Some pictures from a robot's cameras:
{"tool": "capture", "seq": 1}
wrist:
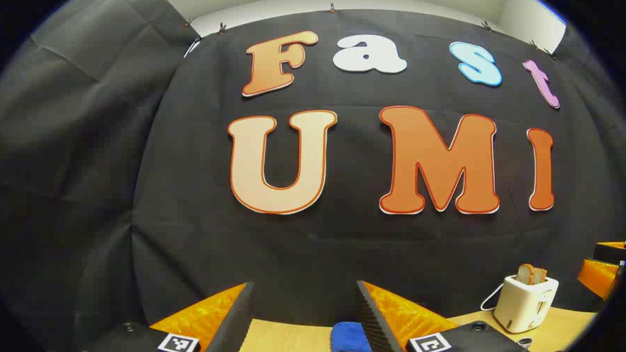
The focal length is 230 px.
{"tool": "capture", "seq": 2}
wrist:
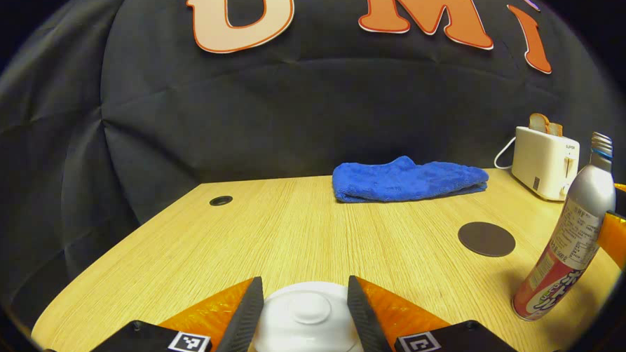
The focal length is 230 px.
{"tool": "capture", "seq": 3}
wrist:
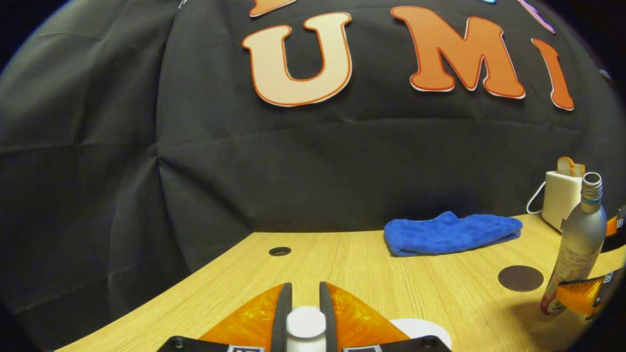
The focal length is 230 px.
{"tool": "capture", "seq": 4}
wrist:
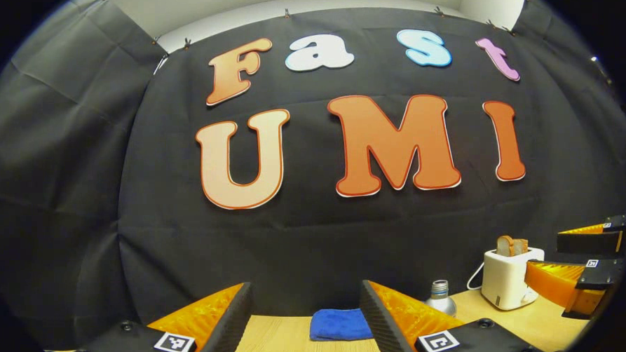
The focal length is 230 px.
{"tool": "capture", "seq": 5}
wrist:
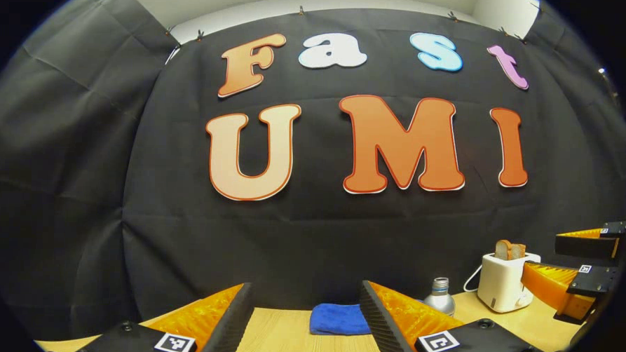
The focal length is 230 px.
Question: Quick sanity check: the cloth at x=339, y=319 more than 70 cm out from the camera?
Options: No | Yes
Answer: No

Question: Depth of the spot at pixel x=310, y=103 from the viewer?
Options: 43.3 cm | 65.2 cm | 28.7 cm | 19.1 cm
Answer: 65.2 cm

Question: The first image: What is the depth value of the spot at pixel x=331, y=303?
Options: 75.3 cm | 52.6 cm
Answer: 52.6 cm

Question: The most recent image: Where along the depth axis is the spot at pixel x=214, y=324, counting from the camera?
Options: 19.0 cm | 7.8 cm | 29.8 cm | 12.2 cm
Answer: 7.8 cm

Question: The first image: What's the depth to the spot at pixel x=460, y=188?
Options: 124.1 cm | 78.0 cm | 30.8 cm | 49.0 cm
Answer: 49.0 cm

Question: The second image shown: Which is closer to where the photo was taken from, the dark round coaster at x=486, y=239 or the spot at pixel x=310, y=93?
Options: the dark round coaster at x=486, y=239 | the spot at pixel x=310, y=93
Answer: the dark round coaster at x=486, y=239

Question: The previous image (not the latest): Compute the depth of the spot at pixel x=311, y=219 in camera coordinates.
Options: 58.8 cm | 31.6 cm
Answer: 58.8 cm

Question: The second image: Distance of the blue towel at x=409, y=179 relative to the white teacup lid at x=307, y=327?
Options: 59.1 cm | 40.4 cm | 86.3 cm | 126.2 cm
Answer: 40.4 cm

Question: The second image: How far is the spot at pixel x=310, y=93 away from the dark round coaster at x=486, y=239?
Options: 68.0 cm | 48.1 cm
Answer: 48.1 cm

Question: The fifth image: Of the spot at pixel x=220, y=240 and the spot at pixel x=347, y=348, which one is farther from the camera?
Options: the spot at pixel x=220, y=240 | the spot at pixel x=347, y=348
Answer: the spot at pixel x=220, y=240

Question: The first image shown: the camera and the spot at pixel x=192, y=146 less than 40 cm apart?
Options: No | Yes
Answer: No

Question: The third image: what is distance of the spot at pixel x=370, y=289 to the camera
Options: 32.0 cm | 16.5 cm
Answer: 32.0 cm

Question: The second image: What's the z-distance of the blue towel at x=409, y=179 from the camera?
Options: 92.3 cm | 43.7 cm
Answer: 43.7 cm

